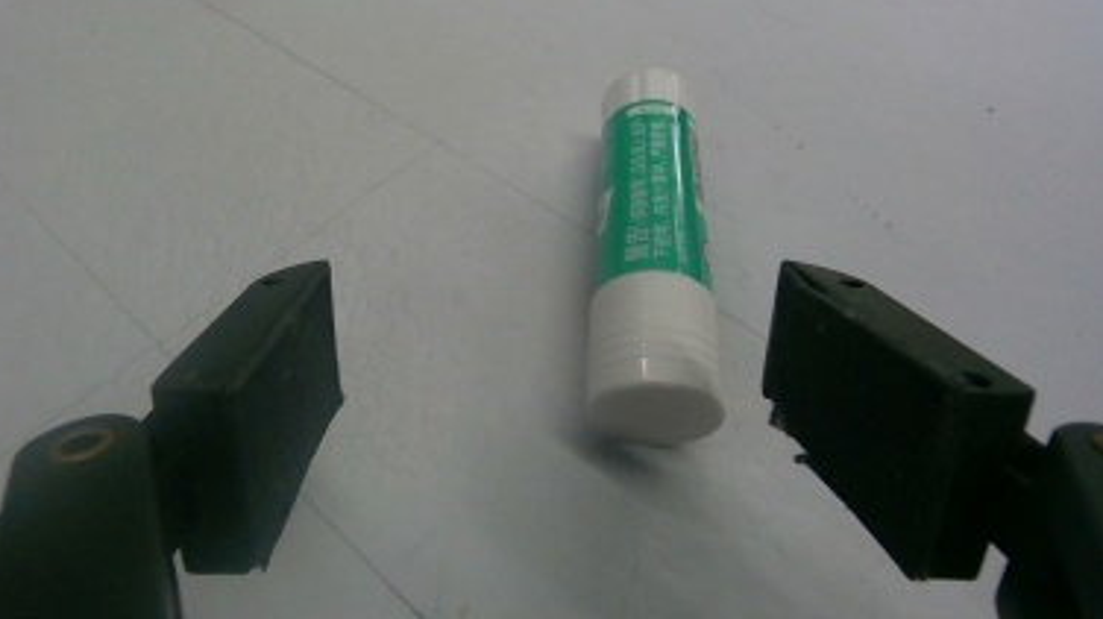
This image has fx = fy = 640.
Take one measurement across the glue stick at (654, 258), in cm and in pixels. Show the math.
True span ≈ 2.2 cm
Endpoints: (599, 258), (705, 258)
Span in the image = 705 - 599 = 106 px
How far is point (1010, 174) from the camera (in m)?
0.186
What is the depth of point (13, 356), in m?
0.145
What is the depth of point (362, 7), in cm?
23.4
